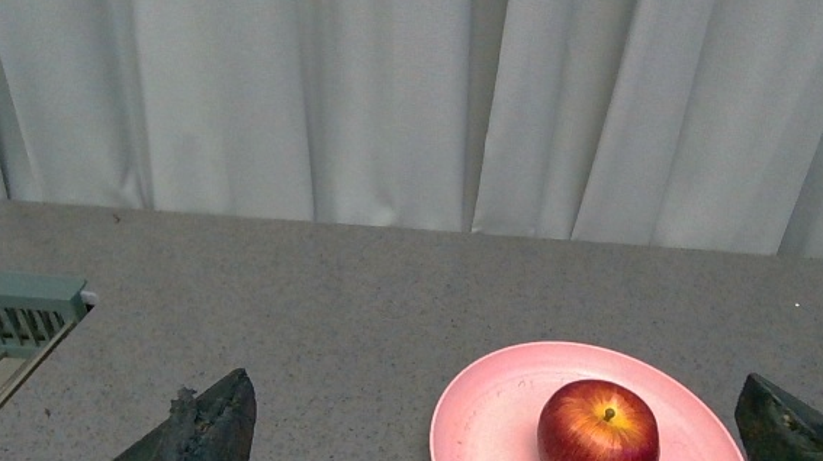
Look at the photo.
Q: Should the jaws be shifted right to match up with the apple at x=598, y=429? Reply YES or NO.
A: YES
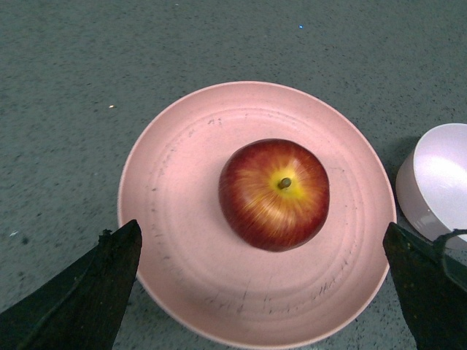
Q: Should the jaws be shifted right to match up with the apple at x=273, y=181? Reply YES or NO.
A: YES
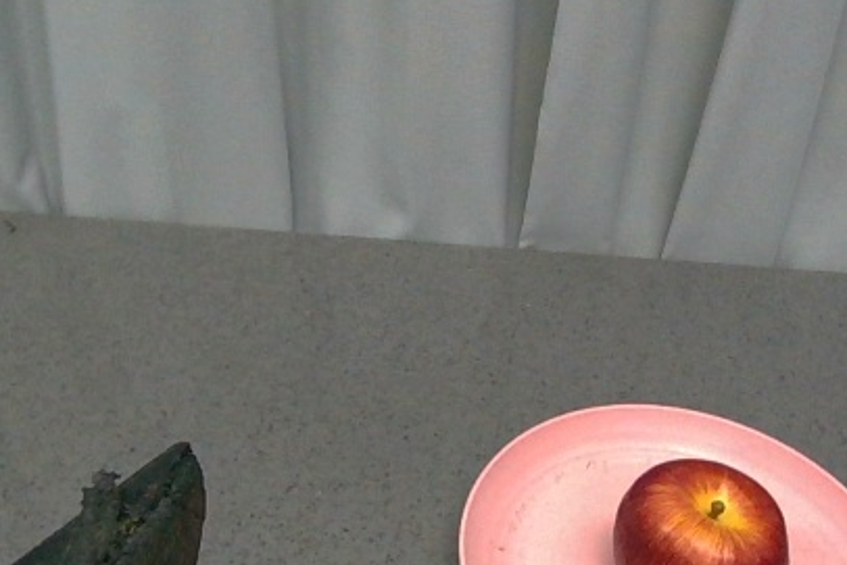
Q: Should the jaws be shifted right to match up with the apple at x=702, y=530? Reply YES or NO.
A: YES
